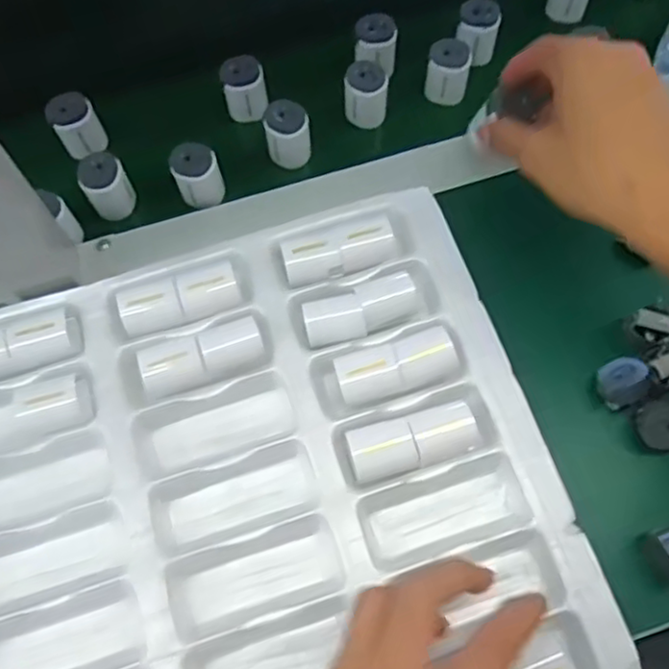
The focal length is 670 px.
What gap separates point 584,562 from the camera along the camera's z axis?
0.359m

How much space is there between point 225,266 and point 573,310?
23.1 centimetres

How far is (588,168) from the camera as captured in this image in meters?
0.345

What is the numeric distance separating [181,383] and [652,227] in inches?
10.57

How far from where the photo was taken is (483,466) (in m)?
0.391

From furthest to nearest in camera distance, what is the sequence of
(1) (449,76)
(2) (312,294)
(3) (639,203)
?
1. (1) (449,76)
2. (2) (312,294)
3. (3) (639,203)

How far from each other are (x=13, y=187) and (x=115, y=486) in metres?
0.174

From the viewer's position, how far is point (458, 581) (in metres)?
0.309

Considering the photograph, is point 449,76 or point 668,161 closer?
point 668,161

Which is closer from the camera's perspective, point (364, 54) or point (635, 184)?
point (635, 184)

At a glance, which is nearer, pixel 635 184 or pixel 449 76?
pixel 635 184

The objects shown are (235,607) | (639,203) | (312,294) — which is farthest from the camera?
(312,294)

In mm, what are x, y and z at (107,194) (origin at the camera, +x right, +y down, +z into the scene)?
(-152, -94, 452)

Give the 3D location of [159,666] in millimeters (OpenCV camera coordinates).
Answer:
(-90, 170, 344)

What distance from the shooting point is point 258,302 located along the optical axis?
1.370 feet

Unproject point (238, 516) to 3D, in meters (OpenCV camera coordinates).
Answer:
(-0.055, 0.104, 0.385)

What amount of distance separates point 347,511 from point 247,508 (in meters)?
0.060

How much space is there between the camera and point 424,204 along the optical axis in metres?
0.444

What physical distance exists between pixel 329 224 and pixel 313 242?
0.018 meters

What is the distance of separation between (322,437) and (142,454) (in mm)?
104

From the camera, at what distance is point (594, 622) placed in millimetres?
348

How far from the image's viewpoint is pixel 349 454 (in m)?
0.381

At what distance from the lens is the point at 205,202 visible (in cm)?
47.4
